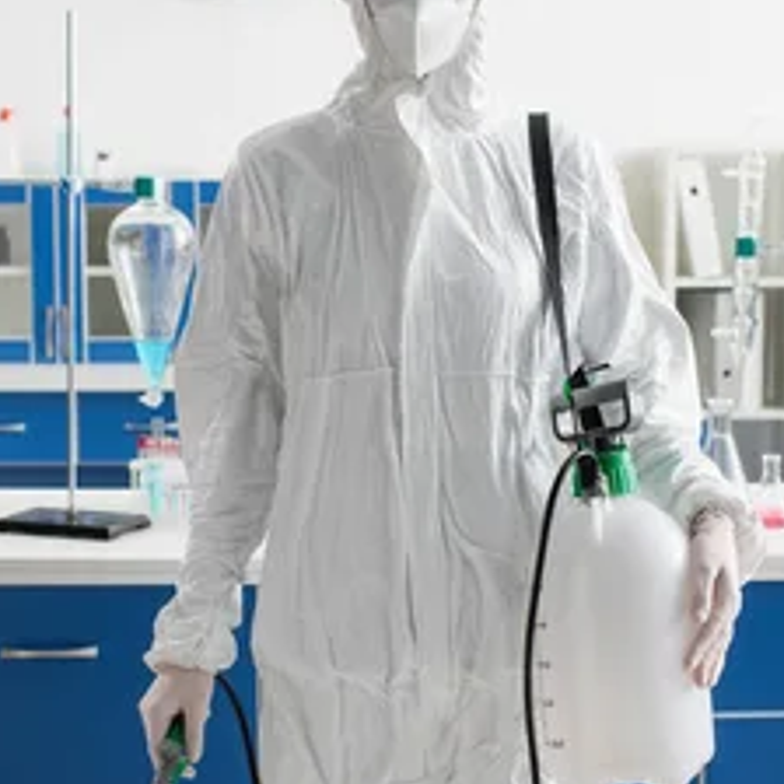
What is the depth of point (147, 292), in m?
2.723
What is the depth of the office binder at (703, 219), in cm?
446.1
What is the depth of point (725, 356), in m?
4.578
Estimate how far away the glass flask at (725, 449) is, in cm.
249.5
